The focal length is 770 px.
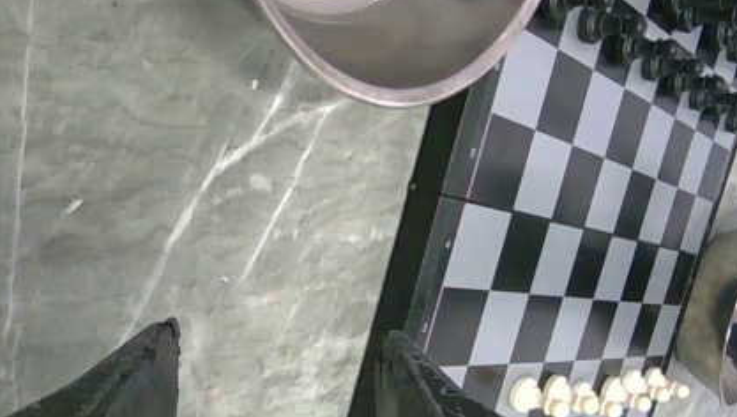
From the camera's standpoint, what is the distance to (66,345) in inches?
7.52

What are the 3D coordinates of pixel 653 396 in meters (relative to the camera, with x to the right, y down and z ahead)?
(0.156, 0.104, 0.428)

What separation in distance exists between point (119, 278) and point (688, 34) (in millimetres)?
306

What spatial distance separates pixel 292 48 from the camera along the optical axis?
0.173m

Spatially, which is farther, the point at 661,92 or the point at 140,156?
the point at 661,92

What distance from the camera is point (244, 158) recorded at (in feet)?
0.726

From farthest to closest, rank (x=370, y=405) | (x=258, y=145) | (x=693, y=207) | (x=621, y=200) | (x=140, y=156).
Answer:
(x=693, y=207) > (x=621, y=200) > (x=370, y=405) > (x=258, y=145) > (x=140, y=156)

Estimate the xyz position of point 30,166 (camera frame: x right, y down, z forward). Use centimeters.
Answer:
(-7.9, -1.0, 17.4)

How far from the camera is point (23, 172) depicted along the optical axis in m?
0.173

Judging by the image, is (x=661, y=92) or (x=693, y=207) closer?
(x=661, y=92)

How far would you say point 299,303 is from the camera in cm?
25.2

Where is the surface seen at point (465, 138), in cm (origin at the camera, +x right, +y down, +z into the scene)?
(3.4, -2.4, 27.3)

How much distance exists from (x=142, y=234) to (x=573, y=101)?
19.2cm

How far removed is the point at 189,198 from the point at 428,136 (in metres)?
0.101

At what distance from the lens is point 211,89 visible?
20.7 cm

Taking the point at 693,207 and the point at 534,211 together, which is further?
the point at 693,207

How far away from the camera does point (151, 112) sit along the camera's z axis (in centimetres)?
19.5

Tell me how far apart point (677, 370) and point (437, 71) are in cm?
42.0

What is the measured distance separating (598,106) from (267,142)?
0.169 meters

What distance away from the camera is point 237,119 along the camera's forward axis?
0.216 m

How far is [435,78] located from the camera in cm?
21.7

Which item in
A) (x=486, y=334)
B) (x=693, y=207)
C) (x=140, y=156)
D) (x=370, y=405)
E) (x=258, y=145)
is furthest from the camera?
(x=693, y=207)
